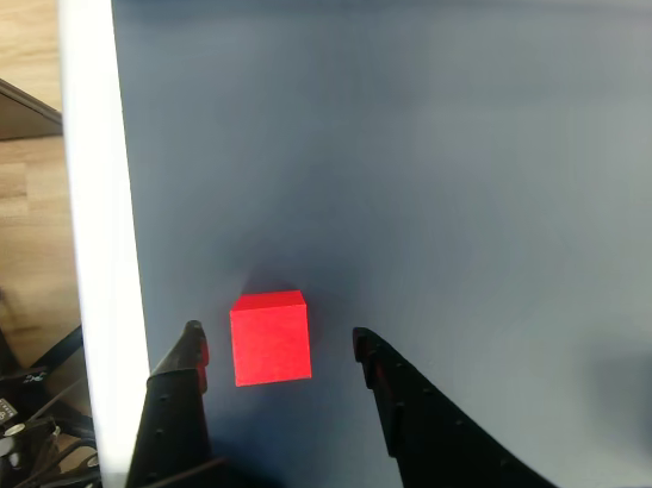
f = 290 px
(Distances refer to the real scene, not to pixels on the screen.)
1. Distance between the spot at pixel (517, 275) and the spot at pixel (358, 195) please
about 12.3 cm
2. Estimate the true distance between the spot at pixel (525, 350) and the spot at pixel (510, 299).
about 3.9 cm
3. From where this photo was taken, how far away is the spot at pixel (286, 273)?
about 19.3 cm
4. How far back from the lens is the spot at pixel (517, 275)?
about 21.2 cm
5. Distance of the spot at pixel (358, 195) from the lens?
about 19.4 cm
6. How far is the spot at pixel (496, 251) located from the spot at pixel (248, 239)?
about 16.7 cm
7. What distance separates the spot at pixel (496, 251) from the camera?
about 20.9 cm
